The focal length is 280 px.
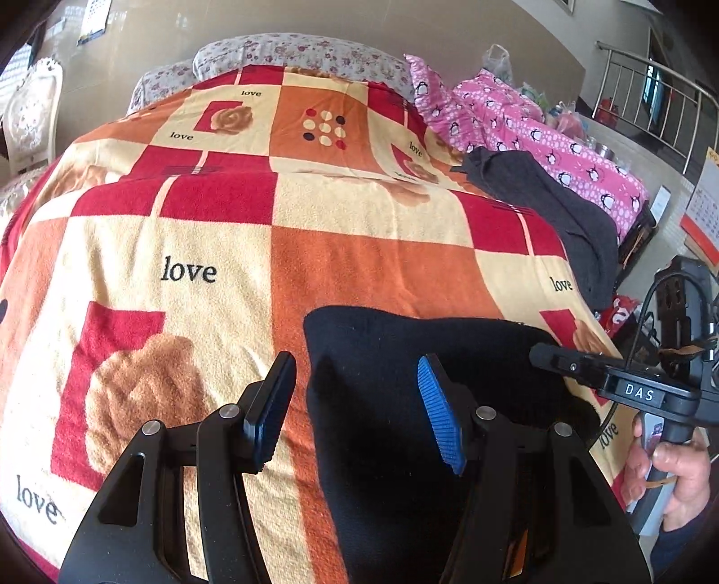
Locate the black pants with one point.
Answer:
[382, 374]

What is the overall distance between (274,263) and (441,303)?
171mm

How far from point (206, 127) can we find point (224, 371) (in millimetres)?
580

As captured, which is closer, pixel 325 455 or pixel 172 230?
pixel 325 455

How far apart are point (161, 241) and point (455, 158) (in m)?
1.022

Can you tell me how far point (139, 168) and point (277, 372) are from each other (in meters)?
0.488

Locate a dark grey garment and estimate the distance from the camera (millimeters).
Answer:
(553, 211), 577 millimeters

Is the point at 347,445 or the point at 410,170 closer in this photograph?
the point at 347,445

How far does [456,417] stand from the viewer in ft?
0.249

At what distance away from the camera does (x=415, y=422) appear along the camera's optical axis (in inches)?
5.71

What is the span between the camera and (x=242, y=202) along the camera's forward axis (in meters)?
0.258

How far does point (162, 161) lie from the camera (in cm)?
36.7

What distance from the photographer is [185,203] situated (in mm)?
237

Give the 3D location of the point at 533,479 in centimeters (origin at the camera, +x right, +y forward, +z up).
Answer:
(5.5, 5.8, -5.7)

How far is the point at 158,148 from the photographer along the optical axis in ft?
1.260

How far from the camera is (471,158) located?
0.827 m

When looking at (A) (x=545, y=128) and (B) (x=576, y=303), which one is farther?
(A) (x=545, y=128)

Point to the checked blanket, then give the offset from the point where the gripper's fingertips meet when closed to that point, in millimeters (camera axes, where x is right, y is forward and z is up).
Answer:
(360, 265), offset (4, 147, 63)

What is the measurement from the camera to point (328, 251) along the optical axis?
271 millimetres

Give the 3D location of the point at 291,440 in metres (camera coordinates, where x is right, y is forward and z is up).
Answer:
(-0.040, 0.151, -0.091)
